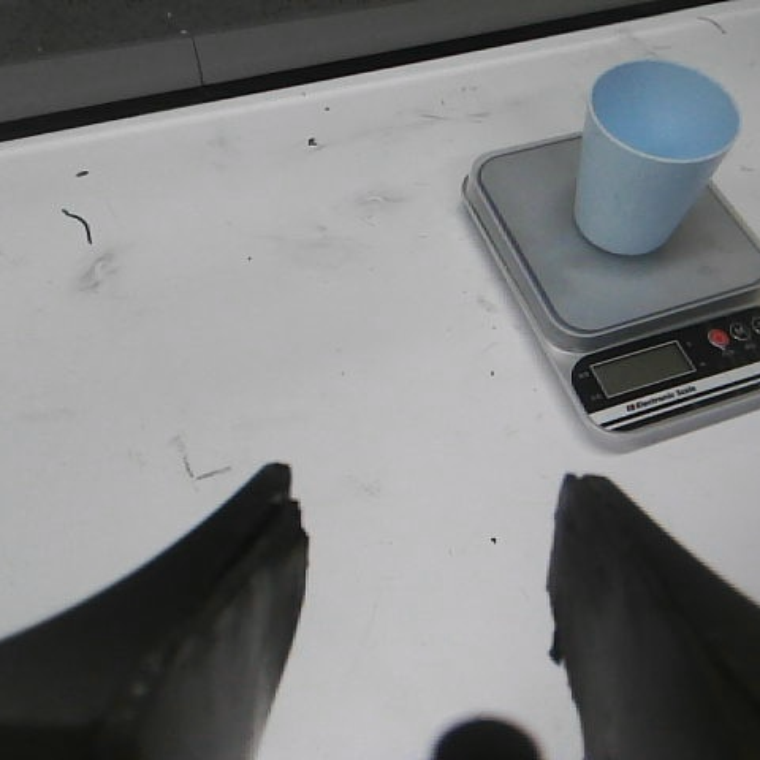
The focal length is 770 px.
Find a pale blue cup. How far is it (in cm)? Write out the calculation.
Location: (662, 122)
Edge pixels: (586, 119), (700, 191)
Apparent size = sqrt((700 - 586)**2 + (191 - 119)**2) = 135 px
Actual size ~ 6.9 cm
Depth = focal length * actual size / apparent size = 770 * 6.9 / 135 = 39.4 cm
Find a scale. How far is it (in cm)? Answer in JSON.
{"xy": [676, 339], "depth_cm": 42.9}
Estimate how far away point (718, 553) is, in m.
0.39
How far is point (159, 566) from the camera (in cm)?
8.6
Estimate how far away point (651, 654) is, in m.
0.09
